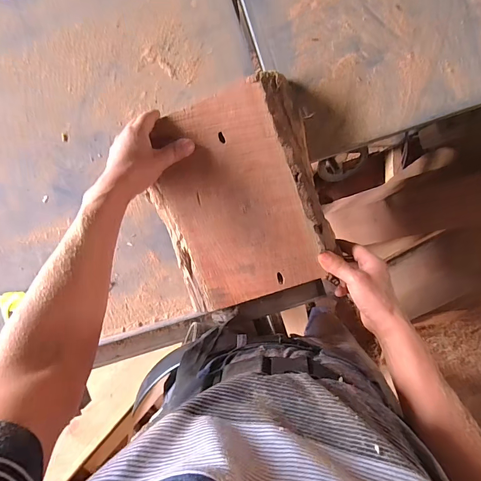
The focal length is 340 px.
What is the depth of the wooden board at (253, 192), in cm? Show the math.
Edges: (207, 98), (267, 295)
Physical span ≈ 31.5 cm
Apparent span = √((267 − 207)² + (295 − 98)²) = 206 px
Depth = focal length × physical span / apparent span = 340 × 31.5 / 206 = 52.0 cm
